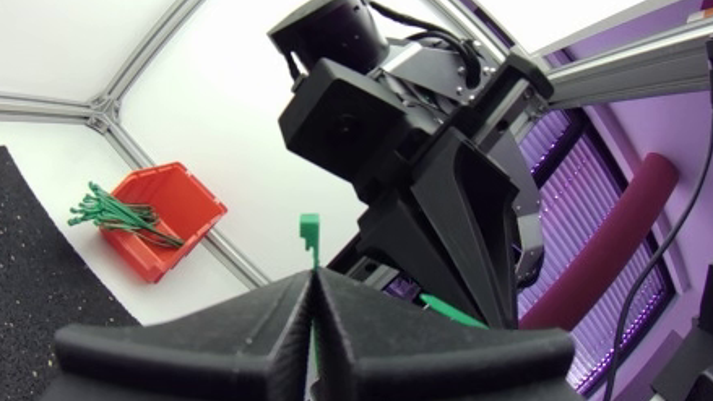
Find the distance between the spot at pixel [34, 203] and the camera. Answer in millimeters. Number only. 376
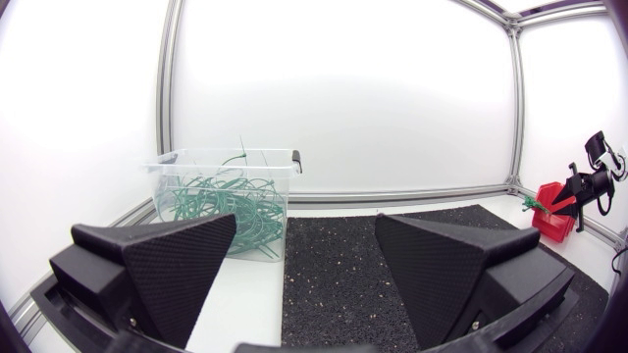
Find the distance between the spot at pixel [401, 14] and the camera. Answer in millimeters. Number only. 545
